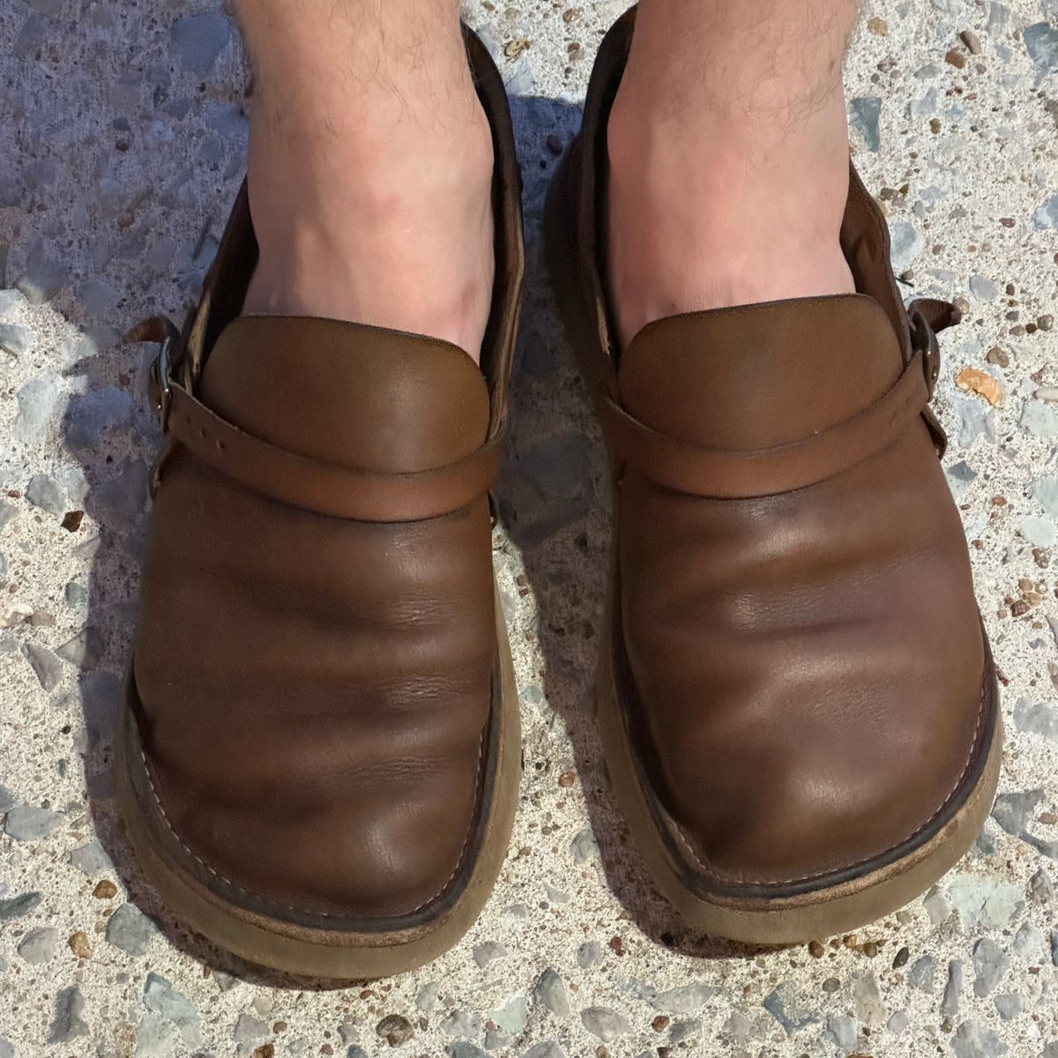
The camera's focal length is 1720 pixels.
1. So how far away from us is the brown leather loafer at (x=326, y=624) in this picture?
~18.6 in
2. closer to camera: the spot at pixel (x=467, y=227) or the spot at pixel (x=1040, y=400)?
The spot at pixel (x=467, y=227)
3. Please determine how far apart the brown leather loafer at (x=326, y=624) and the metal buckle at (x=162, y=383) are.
~3.3 in
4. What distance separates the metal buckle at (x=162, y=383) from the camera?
~19.2 in
